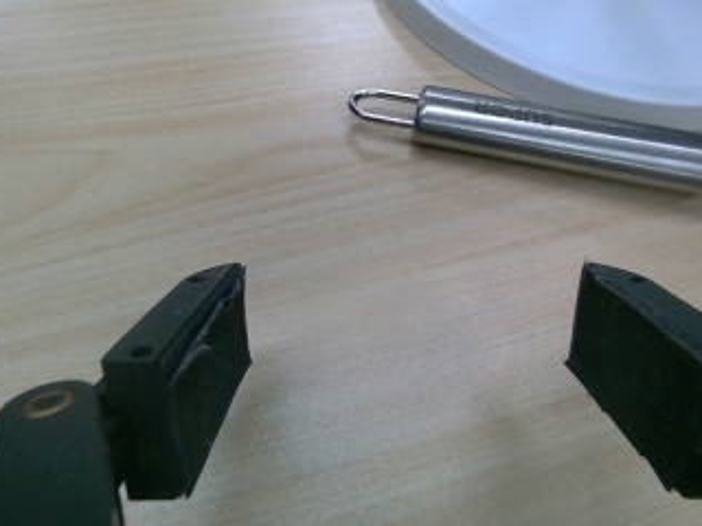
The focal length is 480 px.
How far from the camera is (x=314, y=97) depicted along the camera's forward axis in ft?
0.560

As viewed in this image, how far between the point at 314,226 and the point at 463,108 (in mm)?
62

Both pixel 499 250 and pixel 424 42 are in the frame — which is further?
pixel 424 42

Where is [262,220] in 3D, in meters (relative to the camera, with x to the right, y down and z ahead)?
(-0.026, -0.013, 0.144)

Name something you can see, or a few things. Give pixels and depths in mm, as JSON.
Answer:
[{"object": "thicker brushed-metal handle", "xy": [575, 139], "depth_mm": 150}]

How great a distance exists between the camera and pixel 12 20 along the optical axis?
0.591 ft

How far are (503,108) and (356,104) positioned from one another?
4.9 centimetres

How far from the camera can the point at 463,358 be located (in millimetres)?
126

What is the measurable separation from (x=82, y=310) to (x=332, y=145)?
8.9cm

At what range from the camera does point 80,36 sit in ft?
0.587

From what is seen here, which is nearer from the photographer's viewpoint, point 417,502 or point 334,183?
point 417,502

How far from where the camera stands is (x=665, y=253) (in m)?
0.147

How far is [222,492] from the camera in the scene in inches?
4.24

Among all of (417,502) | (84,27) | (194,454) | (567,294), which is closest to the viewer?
(194,454)

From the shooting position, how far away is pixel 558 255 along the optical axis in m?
0.144

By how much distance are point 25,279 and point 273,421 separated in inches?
3.09

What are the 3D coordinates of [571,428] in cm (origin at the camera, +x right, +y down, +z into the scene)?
(5.6, 4.2, 11.9)

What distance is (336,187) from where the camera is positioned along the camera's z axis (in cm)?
15.2
